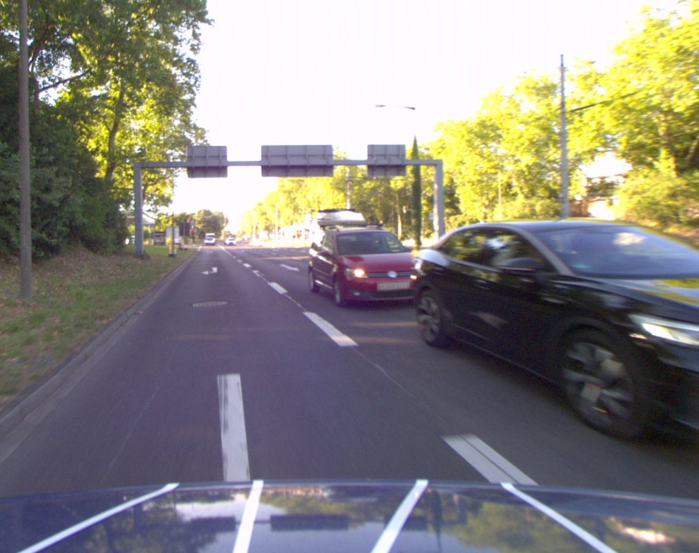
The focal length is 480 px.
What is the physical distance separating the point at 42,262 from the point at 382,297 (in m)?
10.5

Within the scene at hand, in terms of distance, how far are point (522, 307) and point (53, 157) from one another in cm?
1368

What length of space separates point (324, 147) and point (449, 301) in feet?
82.0

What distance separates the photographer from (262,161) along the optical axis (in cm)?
2874

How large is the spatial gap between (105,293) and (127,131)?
1102 inches

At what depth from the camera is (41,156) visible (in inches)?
475

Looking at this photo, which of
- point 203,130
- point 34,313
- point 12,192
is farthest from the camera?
point 203,130

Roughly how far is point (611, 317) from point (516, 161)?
64194 mm

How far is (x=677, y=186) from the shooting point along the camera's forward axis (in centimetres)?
4769

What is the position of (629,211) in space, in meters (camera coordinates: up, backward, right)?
(6.07, -48.74, 24.27)

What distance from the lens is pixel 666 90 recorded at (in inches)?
1668

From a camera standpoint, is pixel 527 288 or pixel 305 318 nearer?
pixel 527 288

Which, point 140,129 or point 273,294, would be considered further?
point 140,129

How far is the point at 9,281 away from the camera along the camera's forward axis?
34.4 feet

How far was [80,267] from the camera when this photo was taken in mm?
16195

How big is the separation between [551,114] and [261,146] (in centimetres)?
3797

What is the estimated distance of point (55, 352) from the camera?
19.7 ft

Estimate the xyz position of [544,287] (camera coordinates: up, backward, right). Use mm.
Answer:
(-70, -4583, 1611)

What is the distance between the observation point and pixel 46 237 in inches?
529

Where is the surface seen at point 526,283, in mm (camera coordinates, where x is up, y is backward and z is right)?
(-48, -5384, 1723)

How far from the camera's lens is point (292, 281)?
18.2 meters

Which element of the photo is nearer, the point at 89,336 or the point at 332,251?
the point at 89,336

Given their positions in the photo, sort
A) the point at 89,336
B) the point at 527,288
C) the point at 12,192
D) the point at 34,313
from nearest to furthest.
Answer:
1. the point at 527,288
2. the point at 89,336
3. the point at 34,313
4. the point at 12,192
